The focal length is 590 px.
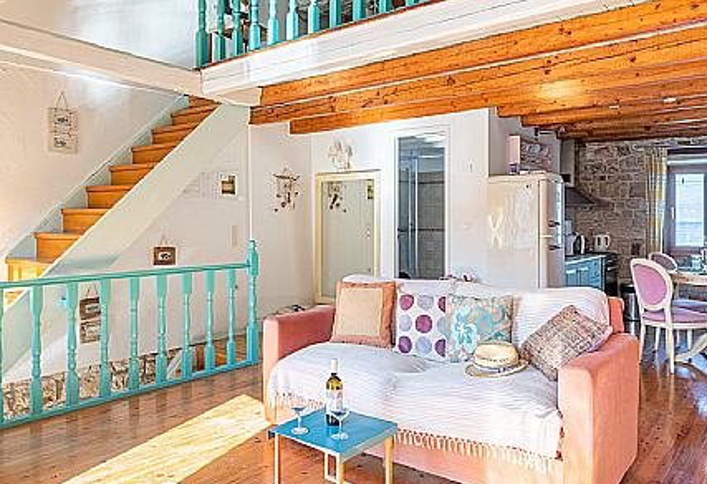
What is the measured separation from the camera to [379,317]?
3731 millimetres

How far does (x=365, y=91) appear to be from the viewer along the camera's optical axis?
558 cm

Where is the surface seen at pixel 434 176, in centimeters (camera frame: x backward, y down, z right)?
(-627, -71, 88)

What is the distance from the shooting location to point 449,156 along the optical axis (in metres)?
6.06

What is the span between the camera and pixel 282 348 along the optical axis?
3.69m

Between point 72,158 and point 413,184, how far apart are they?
3.36 m

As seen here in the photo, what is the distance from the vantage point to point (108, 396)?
4379 mm

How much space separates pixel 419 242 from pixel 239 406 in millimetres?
2961

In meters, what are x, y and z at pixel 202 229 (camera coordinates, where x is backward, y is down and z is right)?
(-6.19, -0.14, -1.54)

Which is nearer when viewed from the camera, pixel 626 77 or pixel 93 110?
pixel 626 77

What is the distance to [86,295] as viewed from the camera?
5321mm

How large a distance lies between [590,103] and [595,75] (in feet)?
3.61

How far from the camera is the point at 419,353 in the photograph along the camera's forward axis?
3.57m

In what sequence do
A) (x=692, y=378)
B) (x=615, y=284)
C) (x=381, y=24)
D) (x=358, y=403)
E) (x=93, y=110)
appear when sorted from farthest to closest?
1. (x=615, y=284)
2. (x=93, y=110)
3. (x=692, y=378)
4. (x=381, y=24)
5. (x=358, y=403)

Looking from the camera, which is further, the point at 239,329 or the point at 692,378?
the point at 239,329

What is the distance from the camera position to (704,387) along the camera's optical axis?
181 inches

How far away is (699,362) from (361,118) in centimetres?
414

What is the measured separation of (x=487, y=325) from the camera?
10.8ft

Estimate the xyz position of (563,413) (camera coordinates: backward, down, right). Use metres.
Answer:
(-2.49, 0.72, 0.89)

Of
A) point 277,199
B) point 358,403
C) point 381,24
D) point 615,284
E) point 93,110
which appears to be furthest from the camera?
point 615,284

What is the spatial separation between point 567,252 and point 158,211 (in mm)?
4481

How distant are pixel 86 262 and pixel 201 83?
5.88 ft
